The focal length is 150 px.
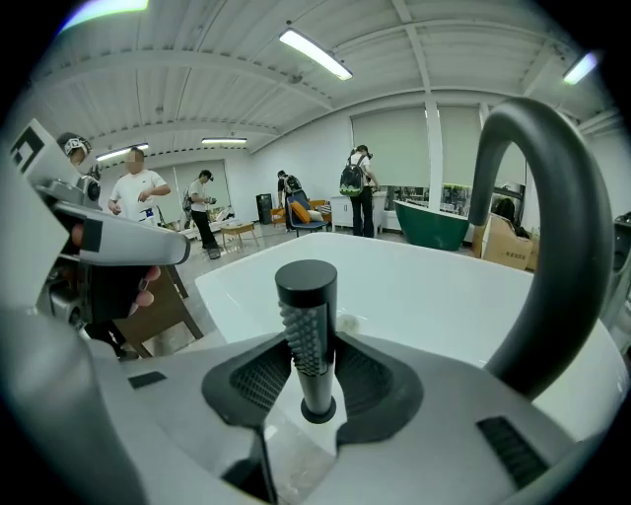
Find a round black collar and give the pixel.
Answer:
(317, 410)

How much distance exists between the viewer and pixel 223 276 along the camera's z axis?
50.5 cm

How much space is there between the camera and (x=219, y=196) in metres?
4.253

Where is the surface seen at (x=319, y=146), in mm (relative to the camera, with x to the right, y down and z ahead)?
(91, -2744, 3099)

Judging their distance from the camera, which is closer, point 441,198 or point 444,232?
point 444,232

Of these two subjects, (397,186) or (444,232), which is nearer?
(444,232)

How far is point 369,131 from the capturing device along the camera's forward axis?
7.877 ft

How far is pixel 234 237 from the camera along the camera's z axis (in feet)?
11.735

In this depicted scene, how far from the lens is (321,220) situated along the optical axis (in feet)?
6.877

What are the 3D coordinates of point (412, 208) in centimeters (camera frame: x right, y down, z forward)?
(137.6, -73.2, 185.2)

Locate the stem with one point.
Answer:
(313, 367)

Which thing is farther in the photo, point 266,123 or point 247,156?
point 247,156

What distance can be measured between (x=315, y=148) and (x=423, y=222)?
3.012 m

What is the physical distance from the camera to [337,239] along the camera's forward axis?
2.674 feet

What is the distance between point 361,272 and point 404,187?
9.047ft

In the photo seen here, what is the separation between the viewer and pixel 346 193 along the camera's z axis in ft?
6.130

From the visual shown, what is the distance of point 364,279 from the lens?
75.1 centimetres

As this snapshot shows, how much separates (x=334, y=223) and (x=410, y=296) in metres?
2.653

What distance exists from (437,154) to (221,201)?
5842mm
